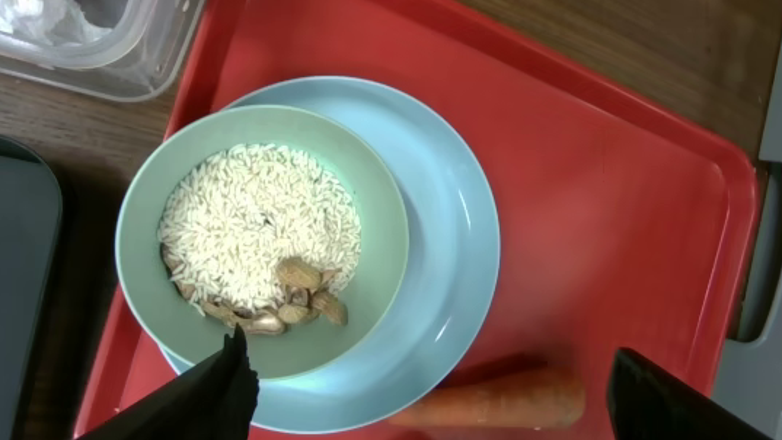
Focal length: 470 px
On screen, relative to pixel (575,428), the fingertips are higher.
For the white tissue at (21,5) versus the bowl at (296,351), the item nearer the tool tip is the bowl.
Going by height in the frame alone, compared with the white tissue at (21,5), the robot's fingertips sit lower.
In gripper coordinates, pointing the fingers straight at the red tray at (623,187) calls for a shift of 14 centimeters to the right and 6 centimeters down.
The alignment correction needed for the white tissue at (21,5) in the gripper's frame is 16 centimeters to the left and 6 centimeters up.
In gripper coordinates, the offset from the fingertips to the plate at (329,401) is 6 centimeters to the left, 14 centimeters down and 11 centimeters forward.
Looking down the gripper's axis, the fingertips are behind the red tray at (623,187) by 24 centimeters.
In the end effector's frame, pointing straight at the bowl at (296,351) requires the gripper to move down.
